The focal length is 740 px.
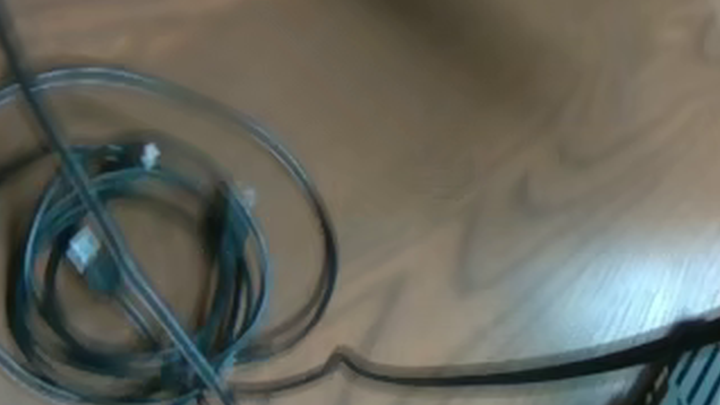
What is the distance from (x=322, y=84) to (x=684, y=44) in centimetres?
50.1

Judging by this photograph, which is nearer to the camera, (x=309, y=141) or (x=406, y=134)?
(x=309, y=141)

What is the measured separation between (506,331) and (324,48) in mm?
223

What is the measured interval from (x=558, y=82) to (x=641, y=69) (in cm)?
14.7

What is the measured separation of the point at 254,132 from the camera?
422mm

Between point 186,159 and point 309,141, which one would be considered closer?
point 186,159

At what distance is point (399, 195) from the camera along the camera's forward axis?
1.555 ft

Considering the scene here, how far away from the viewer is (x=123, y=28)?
39.1 centimetres

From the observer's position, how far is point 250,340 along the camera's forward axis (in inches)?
15.10

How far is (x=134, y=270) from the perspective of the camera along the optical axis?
358 mm

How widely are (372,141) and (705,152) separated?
0.45 meters

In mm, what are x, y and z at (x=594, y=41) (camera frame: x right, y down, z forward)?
(214, -146, 667)

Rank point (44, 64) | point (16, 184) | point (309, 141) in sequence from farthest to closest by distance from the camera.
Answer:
point (309, 141) → point (44, 64) → point (16, 184)

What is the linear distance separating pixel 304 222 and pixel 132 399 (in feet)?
0.45

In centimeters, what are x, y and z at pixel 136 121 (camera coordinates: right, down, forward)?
(-11.1, -4.0, 38.2)

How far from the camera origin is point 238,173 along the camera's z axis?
40.9cm

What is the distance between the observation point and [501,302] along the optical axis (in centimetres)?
50.5

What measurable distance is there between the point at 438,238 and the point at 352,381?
0.12 meters

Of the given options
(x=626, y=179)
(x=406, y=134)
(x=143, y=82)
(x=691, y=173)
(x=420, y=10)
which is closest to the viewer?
(x=143, y=82)

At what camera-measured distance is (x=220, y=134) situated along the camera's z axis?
1.340 ft

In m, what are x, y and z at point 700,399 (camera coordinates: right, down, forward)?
(0.285, 0.164, 0.583)

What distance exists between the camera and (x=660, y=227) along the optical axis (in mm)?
656

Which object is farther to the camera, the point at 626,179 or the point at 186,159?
the point at 626,179
